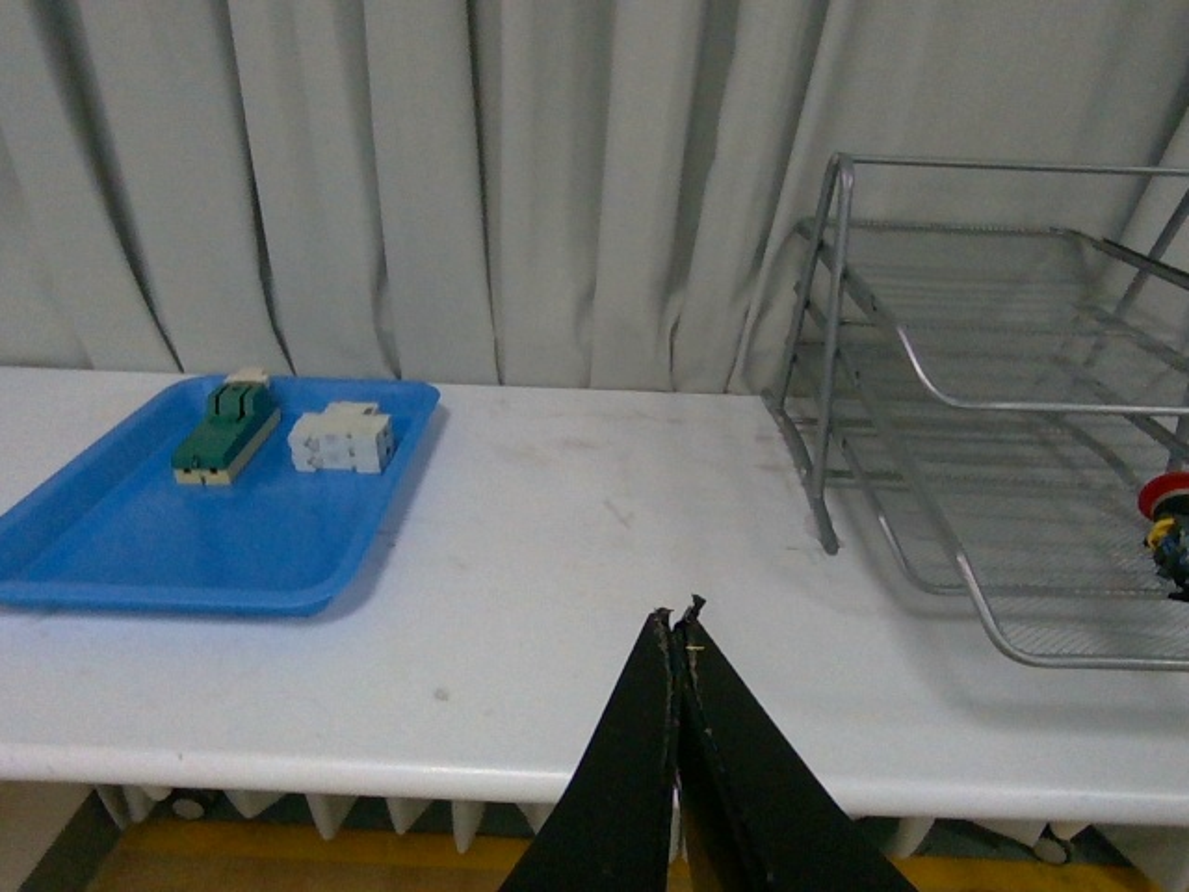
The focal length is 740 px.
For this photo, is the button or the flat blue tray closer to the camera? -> The button
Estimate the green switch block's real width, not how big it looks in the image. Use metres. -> 0.051 m
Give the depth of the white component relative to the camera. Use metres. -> 0.620 m
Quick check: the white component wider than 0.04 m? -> Yes
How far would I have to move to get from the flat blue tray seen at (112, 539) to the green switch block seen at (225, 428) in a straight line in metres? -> 0.130 m
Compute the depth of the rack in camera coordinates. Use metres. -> 0.583 m
